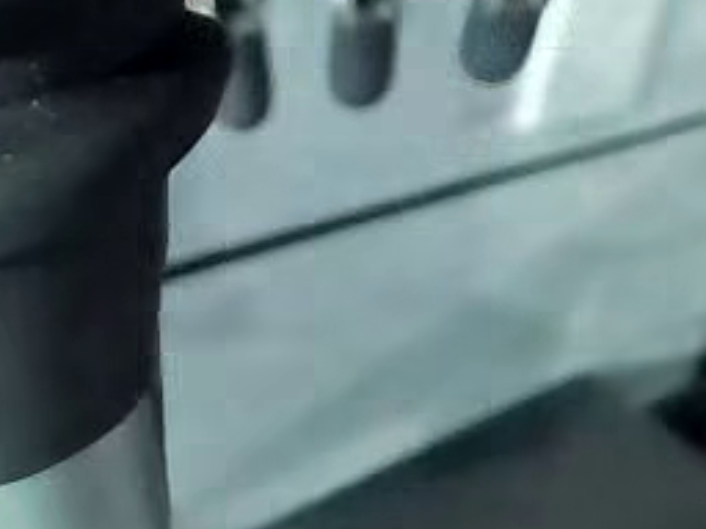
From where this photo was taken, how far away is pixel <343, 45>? 0.188m.
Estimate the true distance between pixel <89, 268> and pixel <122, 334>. 0.008m.
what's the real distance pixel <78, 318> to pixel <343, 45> 0.139m.
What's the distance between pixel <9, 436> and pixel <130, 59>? 0.031m.
